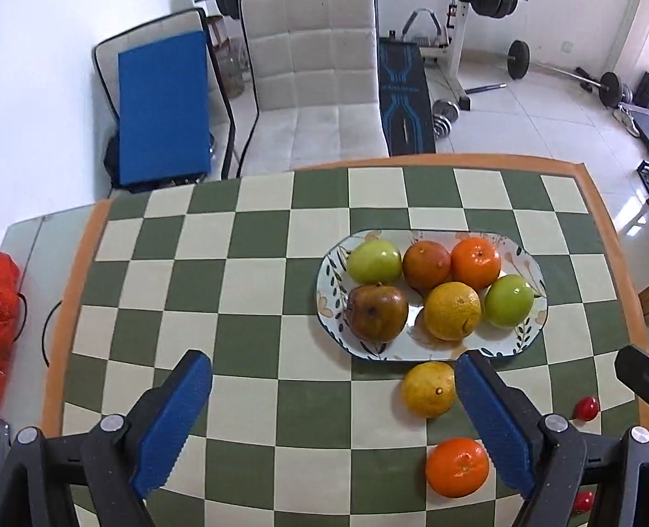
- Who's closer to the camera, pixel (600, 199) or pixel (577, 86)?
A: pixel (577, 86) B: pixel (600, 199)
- B: pixel (600, 199)
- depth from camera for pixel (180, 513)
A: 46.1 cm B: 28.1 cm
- B: 28.1 cm
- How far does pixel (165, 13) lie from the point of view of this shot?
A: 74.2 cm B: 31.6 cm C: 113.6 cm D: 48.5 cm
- C: 113.6 cm
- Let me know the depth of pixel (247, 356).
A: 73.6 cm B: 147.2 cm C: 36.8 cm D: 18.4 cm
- C: 36.8 cm
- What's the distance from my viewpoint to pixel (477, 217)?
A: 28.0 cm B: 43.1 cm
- B: 43.1 cm
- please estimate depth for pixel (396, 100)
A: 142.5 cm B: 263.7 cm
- A: 142.5 cm
